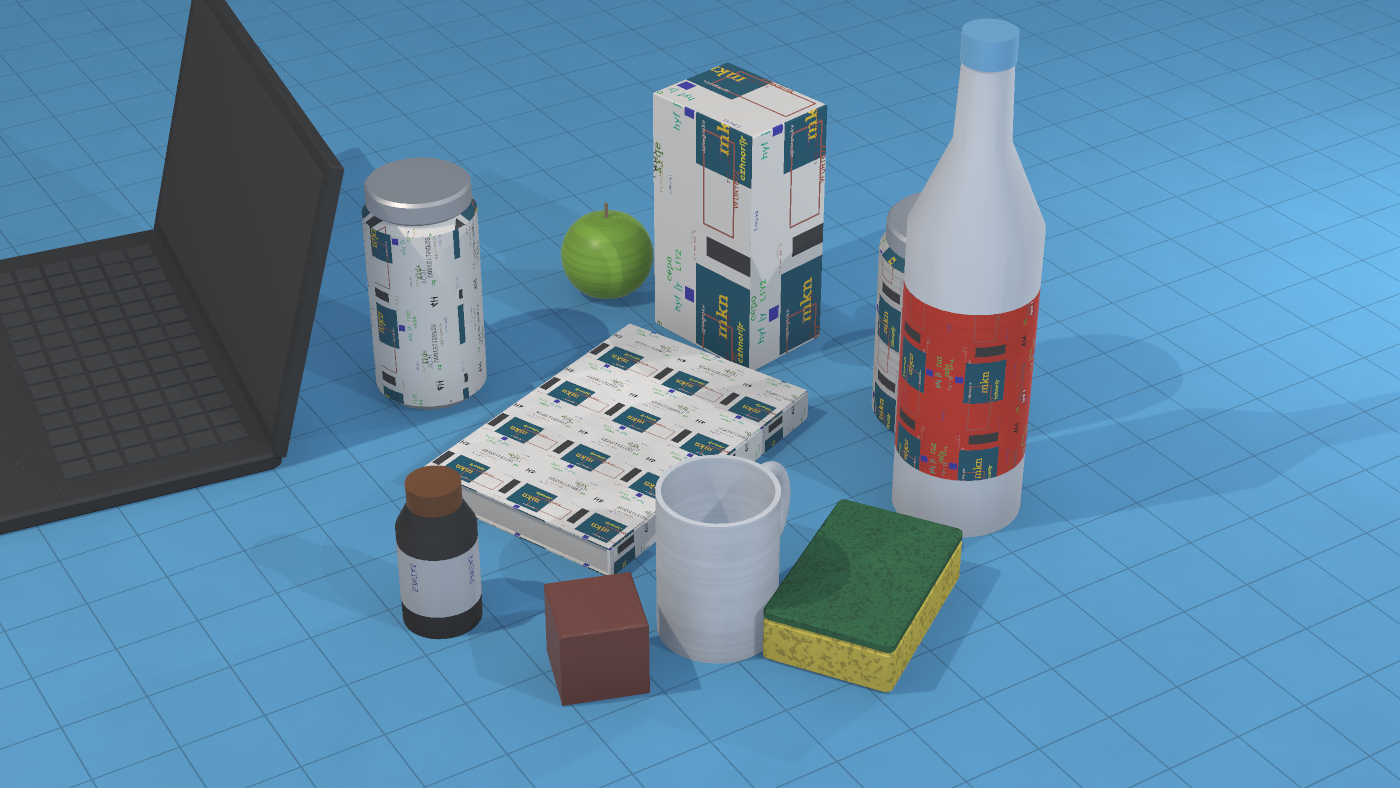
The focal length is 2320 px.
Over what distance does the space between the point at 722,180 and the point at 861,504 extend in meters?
0.24

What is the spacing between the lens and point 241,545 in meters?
1.34

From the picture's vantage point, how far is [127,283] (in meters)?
1.57

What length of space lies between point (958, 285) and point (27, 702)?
21.35 inches

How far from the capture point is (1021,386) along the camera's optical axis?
130.5 centimetres

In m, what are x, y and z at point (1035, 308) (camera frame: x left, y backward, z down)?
(-0.186, -1.287, -0.047)

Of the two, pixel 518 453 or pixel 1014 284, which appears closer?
pixel 1014 284

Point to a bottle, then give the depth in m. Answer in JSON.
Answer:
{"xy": [970, 308], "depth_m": 1.263}

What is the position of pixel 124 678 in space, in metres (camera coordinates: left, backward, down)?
(0.307, -1.238, 0.152)

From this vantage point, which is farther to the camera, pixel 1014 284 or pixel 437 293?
pixel 437 293

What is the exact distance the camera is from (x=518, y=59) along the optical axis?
6.235ft

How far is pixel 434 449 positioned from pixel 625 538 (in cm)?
17.0

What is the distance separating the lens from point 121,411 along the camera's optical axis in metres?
1.43

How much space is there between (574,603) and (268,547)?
22.0 cm

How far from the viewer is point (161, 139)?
1.78 meters

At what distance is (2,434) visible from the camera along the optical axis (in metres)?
1.41

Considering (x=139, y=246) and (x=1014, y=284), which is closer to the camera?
(x=1014, y=284)

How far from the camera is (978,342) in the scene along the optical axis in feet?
4.18
